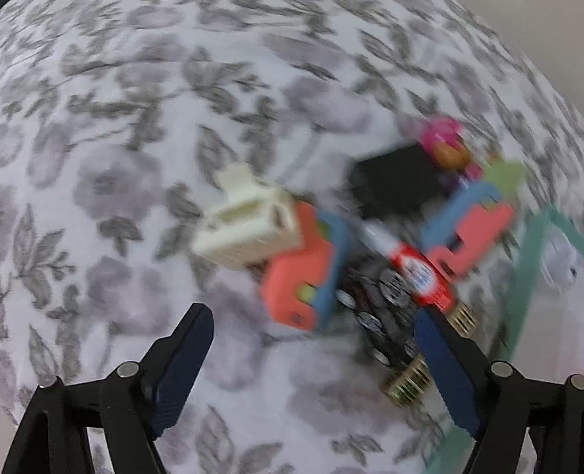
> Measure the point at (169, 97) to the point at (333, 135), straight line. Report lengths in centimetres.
13.0 centimetres.
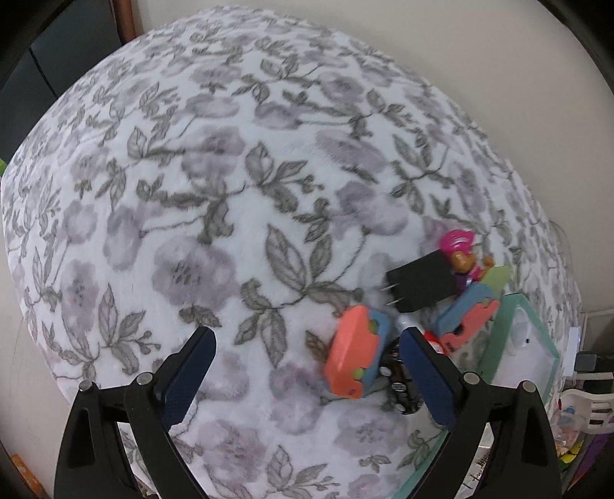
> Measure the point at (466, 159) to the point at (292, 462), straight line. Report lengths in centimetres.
41.3 centimetres.
